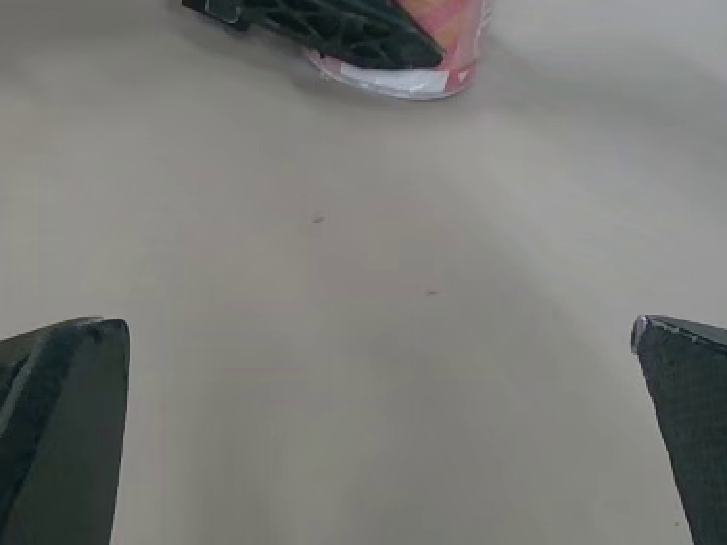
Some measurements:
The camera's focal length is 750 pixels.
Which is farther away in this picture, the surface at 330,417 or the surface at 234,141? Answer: the surface at 234,141
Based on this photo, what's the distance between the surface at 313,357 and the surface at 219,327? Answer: 2.5 cm
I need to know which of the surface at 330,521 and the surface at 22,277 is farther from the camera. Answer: the surface at 22,277
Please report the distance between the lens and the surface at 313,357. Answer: 18.4 cm
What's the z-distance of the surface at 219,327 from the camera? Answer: 18.4 cm
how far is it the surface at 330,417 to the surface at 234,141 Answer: 11.3 cm
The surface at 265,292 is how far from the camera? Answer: 19.8 cm
